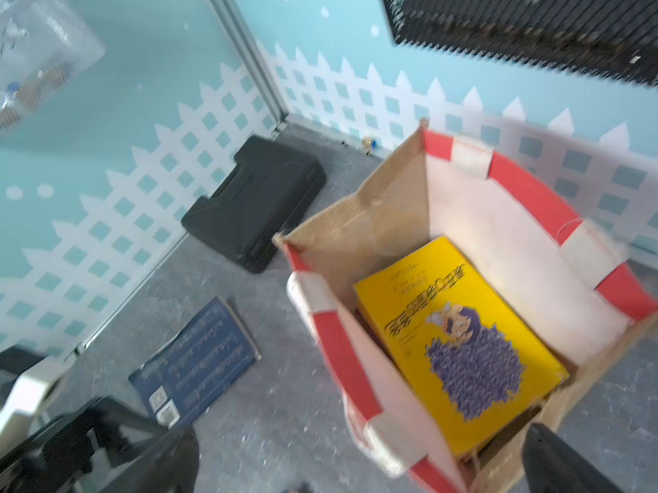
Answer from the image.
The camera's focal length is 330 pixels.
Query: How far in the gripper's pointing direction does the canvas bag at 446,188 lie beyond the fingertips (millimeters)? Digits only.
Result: 303
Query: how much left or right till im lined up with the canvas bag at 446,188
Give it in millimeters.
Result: right by 91
